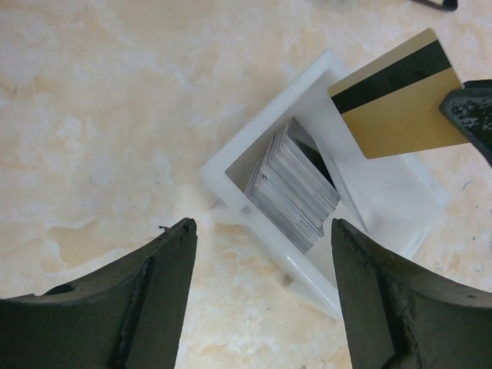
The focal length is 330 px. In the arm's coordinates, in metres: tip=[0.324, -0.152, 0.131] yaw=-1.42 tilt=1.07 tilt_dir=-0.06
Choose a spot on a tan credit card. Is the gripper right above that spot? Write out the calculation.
Tan credit card: at (387, 98)
Spot straight below the gripper: (210, 232)
Gap right in the image ~ 0.063 m
Gap up in the image ~ 0.066 m
Image right, in the arm's axes = (cos(yaw), sin(yaw)) = (cos(-1.42), sin(-1.42)) = (0.150, -0.989)
Image up, in the arm's axes = (-sin(yaw), cos(yaw)) = (0.989, 0.150)
Move = gap right * image right + gap up * image up = 0.063 * (0.150, -0.989) + 0.066 * (0.989, 0.150) = (0.075, -0.052) m
New position = tip + move = (0.324, -0.152) + (0.075, -0.052) = (0.399, -0.204) m
Length of the move = sqrt(0.075**2 + (-0.052)**2) = 0.091 m
Lined up (within 0.02 m)? 0.091 >= 0.02, so no
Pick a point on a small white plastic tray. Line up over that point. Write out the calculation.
Small white plastic tray: at (394, 199)
Spot straight below the gripper: (210, 232)
Gap right in the image ~ 0.146 m
Gap up in the image ~ 0.027 m
Image right, in the arm's axes = (cos(yaw), sin(yaw)) = (cos(-1.42), sin(-1.42)) = (0.150, -0.989)
Image up, in the arm's axes = (-sin(yaw), cos(yaw)) = (0.989, 0.150)
Move = gap right * image right + gap up * image up = 0.146 * (0.150, -0.989) + 0.027 * (0.989, 0.150) = (0.049, -0.140) m
New position = tip + move = (0.324, -0.152) + (0.049, -0.140) = (0.373, -0.292) m
Length of the move = sqrt(0.049**2 + (-0.140)**2) = 0.148 m
Lined up before moving (within 0.02 m)? 0.148 >= 0.02, so no
